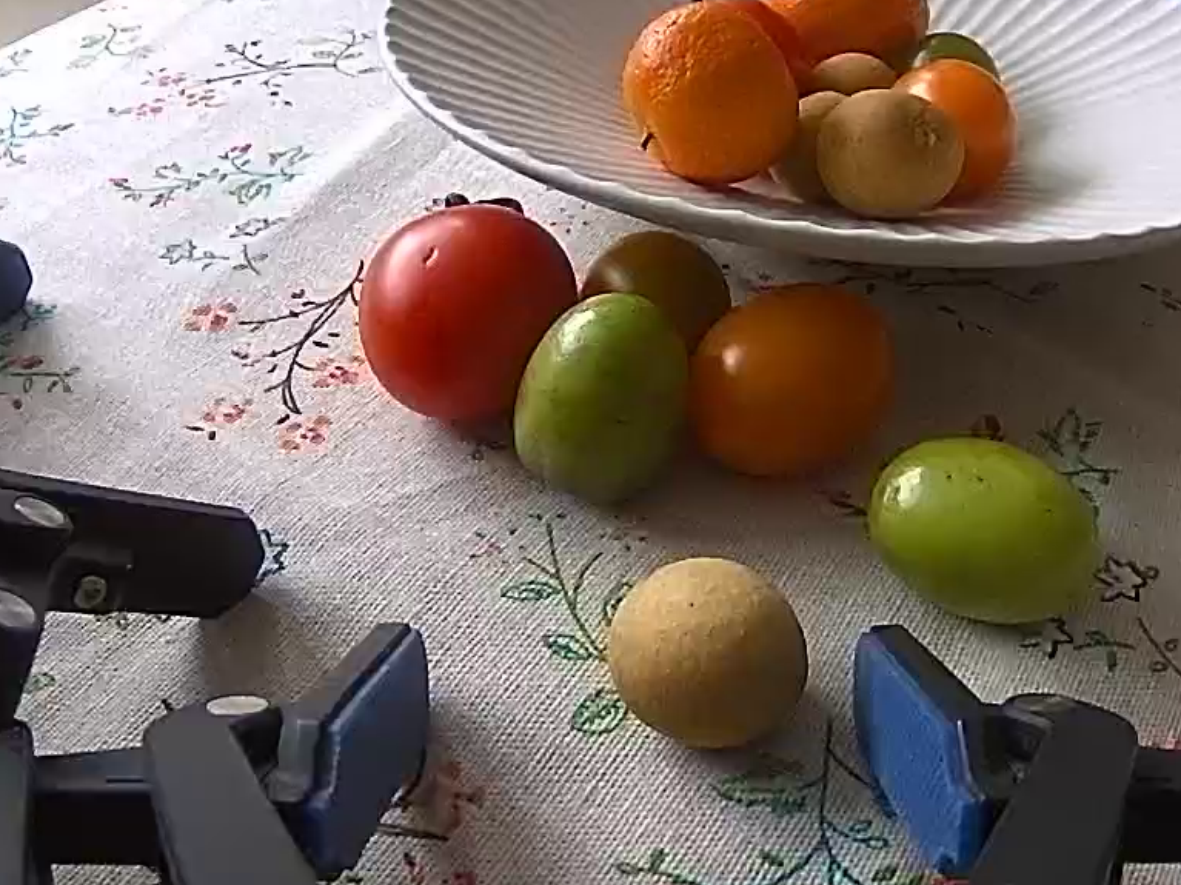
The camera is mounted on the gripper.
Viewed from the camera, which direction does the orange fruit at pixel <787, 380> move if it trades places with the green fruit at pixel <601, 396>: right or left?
left
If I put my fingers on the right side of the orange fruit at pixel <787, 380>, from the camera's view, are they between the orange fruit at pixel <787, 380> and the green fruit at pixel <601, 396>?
no
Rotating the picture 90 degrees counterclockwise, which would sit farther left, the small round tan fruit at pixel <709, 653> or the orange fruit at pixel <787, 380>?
the orange fruit
